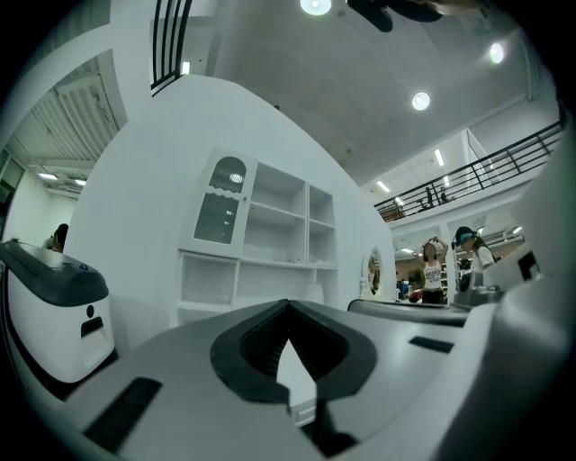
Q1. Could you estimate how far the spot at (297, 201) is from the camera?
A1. 105.3 cm

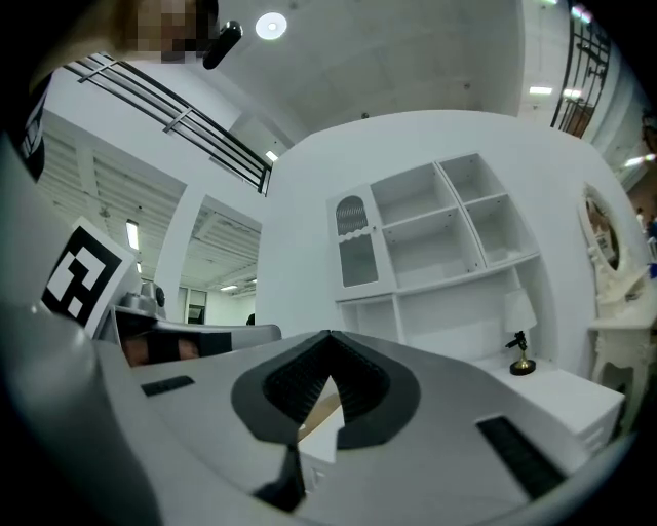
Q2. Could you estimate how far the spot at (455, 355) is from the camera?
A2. 59.4 cm

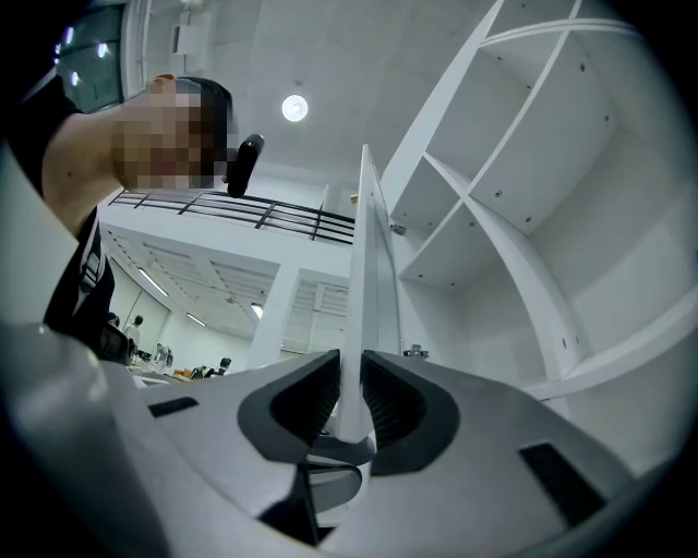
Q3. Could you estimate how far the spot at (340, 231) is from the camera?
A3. 269.7 cm

